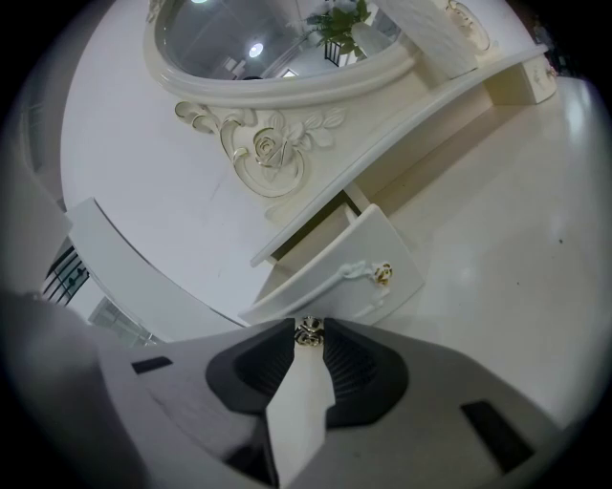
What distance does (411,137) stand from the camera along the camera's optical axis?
0.540 ft

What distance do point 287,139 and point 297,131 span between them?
23 millimetres

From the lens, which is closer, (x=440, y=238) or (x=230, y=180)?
(x=440, y=238)

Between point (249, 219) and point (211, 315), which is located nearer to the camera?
point (249, 219)

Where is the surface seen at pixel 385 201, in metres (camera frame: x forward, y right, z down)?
(0.200, 0.120, -0.073)

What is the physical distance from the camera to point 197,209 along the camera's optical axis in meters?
0.332

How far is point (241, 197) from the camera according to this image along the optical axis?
302 mm

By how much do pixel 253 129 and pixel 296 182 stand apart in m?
0.121

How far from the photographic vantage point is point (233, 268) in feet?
1.477

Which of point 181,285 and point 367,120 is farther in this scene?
point 181,285

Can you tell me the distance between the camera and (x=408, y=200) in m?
0.163

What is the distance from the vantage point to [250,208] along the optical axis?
0.316 meters

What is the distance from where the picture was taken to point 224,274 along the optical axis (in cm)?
47.7

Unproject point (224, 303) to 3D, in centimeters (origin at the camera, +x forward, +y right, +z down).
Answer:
(61.4, -40.4, 26.4)

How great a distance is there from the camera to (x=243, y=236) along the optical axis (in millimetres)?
366

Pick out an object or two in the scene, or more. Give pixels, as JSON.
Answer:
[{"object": "oval mirror", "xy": [269, 39]}]

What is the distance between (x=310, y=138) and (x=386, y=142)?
0.483ft

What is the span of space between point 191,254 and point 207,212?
0.717 feet
